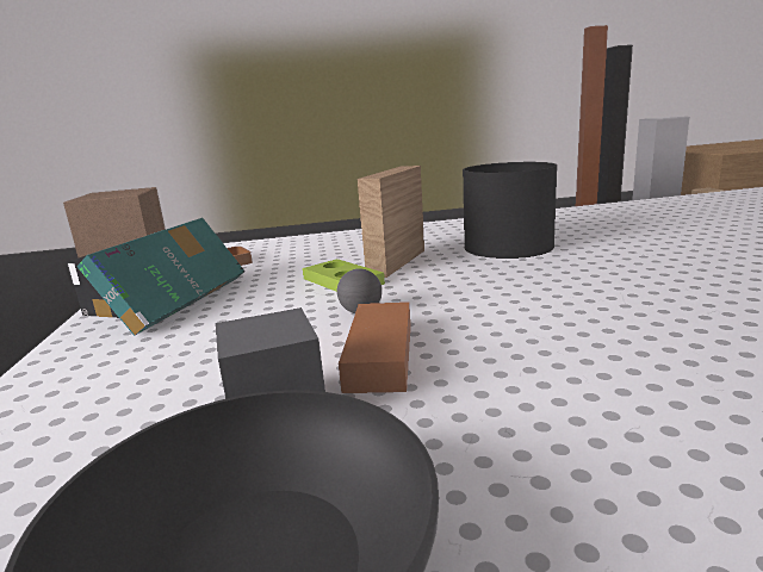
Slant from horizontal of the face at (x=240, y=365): 90°
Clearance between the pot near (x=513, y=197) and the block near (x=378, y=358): 21 cm
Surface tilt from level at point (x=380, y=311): 0°
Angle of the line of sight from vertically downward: 71°
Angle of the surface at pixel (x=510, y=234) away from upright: 0°
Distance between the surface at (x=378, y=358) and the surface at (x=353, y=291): 12 cm
